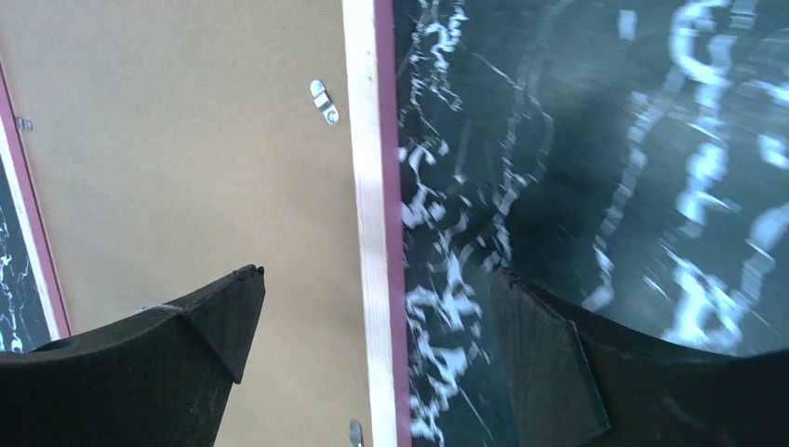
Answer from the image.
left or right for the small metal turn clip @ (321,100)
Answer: left
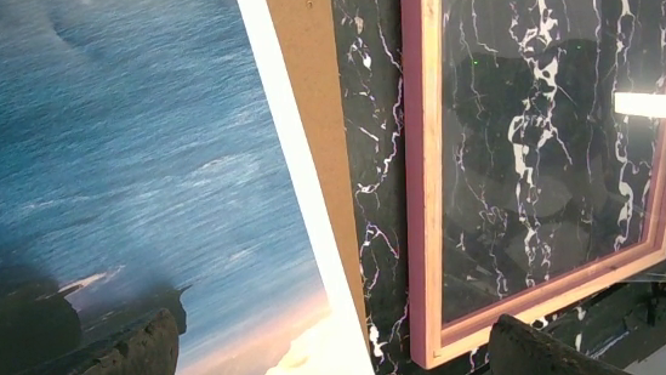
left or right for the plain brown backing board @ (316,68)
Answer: left
